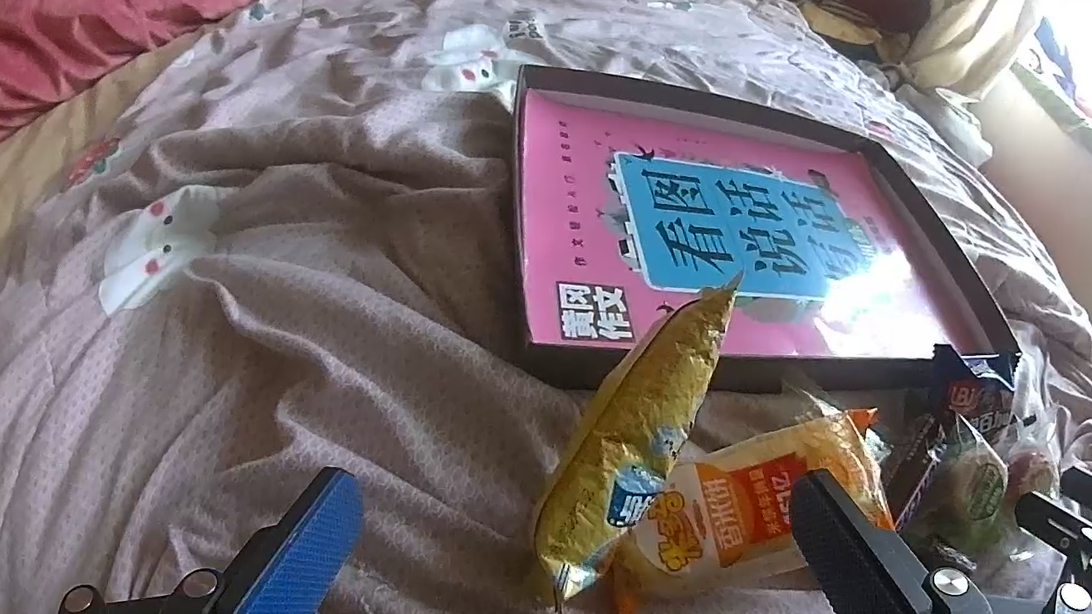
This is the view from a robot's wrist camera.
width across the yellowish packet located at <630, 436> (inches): 1
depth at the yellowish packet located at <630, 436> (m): 0.14
